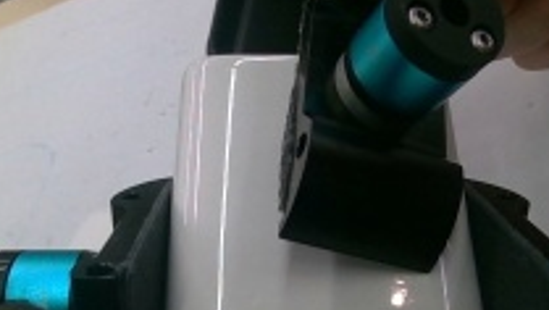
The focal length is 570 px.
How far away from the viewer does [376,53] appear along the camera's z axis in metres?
0.089

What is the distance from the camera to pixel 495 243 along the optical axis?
0.287 ft

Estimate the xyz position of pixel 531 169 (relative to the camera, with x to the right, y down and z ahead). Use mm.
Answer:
(94, 6, 211)

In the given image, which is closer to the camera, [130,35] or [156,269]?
[156,269]

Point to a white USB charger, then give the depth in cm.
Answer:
(258, 203), 9.5 cm

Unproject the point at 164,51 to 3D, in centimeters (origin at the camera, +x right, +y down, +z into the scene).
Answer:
(-7.4, -6.9, 39.0)

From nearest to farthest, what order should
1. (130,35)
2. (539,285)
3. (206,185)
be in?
(539,285) → (206,185) → (130,35)

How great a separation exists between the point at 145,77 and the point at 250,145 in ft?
0.963

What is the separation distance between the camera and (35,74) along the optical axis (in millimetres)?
462

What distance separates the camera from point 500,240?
0.086 meters

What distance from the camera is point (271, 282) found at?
8.8 cm

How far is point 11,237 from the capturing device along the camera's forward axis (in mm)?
328

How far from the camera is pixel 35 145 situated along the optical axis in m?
0.386

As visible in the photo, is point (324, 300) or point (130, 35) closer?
point (324, 300)

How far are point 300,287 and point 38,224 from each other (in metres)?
0.275

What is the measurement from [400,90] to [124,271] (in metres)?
0.044

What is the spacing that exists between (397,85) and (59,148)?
0.329 meters

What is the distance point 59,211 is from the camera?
0.324 metres
